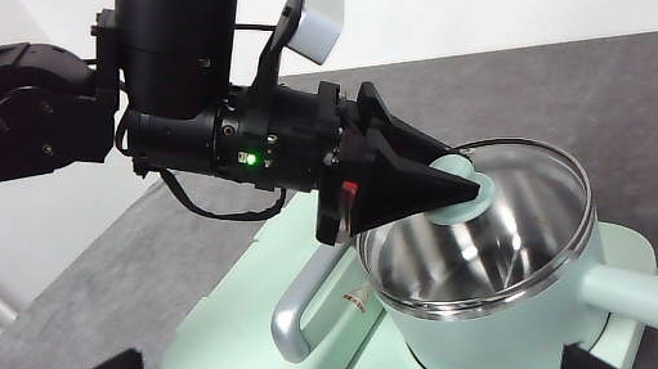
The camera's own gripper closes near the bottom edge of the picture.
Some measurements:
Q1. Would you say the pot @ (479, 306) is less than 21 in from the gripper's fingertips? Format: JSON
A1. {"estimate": true}

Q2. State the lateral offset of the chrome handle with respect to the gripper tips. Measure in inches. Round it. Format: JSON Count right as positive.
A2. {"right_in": -2}

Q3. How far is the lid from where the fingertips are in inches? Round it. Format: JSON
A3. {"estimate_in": 11}

